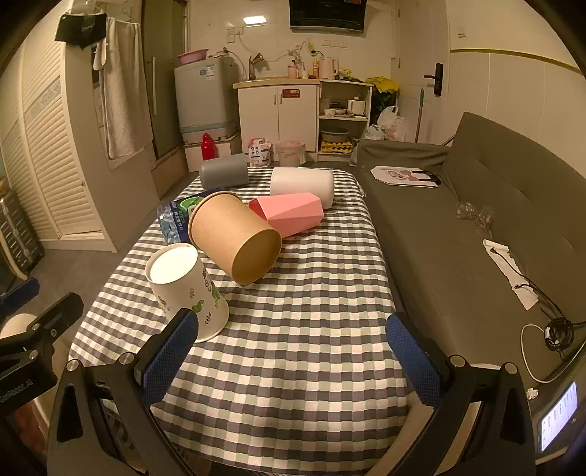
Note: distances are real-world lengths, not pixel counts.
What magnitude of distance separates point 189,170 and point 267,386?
2230 mm

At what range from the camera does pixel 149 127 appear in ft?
3.990

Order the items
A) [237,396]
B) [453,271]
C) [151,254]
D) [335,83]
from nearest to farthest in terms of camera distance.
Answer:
[237,396] → [151,254] → [453,271] → [335,83]

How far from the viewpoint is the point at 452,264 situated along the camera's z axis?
558 mm

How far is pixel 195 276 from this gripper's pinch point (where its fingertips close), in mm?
94

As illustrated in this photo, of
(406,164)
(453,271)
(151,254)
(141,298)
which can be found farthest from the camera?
(406,164)

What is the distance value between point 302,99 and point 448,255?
1.730 meters

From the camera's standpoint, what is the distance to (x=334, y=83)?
1707 mm

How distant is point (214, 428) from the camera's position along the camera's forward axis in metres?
0.131

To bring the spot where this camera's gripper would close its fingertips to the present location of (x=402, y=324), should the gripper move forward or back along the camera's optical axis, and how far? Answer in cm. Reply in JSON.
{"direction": "back", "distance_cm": 4.3}

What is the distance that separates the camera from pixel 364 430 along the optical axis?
0.430 feet

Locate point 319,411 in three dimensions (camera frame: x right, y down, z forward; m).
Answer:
(0.021, 0.136, 0.149)

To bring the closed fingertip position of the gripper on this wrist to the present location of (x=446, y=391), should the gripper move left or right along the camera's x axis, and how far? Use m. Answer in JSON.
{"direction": "right", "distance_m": 0.049}

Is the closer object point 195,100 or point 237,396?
point 237,396

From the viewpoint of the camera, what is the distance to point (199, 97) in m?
1.521

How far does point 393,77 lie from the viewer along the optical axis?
1654 millimetres

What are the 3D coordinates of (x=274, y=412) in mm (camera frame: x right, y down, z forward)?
(-15, 137, 148)

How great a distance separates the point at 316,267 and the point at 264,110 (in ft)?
6.291

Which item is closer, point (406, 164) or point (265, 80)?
point (406, 164)

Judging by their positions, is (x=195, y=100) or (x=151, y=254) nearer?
(x=151, y=254)

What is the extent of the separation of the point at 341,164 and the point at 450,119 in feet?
3.567

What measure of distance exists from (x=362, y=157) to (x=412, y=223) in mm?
560

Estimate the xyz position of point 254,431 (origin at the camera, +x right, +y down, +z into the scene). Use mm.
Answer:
(-31, 148, 133)

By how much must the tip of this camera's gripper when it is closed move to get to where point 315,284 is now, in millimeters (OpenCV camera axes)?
(24, 8, 128)

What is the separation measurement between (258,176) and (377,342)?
17.63 inches

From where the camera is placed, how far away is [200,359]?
18.4 centimetres

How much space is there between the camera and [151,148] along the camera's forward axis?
1.368m
